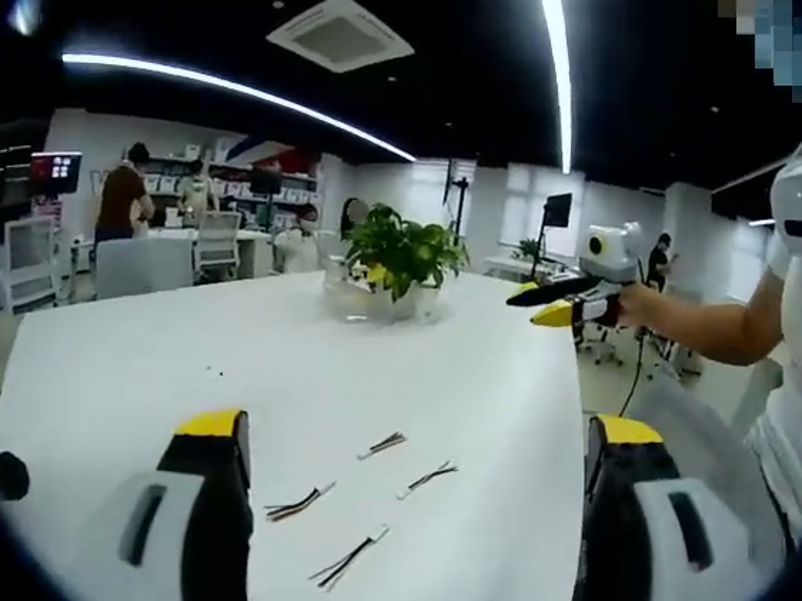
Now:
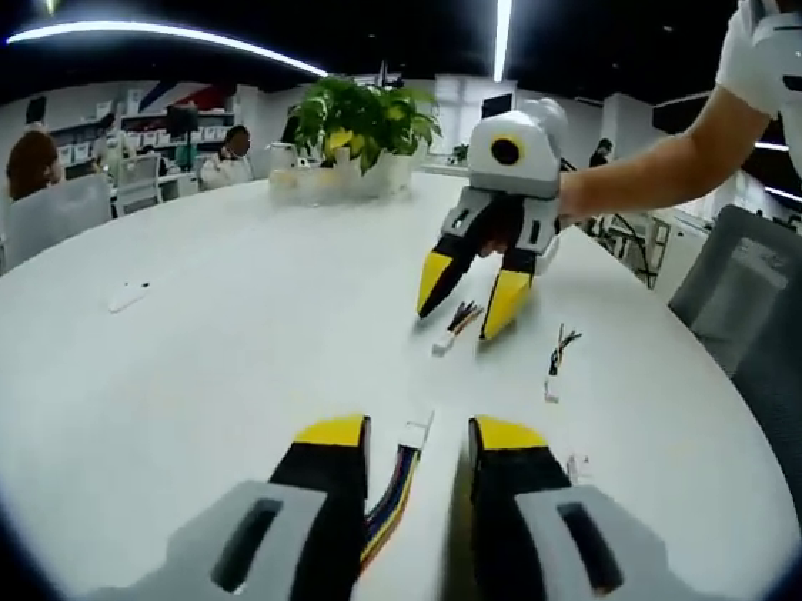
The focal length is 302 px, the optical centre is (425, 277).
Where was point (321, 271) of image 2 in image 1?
[329, 391]
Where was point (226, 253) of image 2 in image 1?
[277, 360]
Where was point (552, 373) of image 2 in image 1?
[412, 487]
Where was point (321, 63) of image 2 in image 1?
[401, 144]
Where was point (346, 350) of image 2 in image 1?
[319, 443]
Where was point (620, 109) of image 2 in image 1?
[680, 199]
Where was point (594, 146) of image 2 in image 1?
[655, 240]
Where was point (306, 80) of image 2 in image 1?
[387, 159]
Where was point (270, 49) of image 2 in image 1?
[352, 125]
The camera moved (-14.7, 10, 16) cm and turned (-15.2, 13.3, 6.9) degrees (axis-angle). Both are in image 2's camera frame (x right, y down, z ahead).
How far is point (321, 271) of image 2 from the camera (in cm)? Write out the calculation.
Match in image 1: (329, 391)
Lens distortion: too large to triangulate
Depth ≈ 29.7 cm
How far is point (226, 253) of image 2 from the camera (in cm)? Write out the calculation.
Match in image 1: (277, 360)
Lens distortion: too large to triangulate
Depth ≈ 32.1 cm
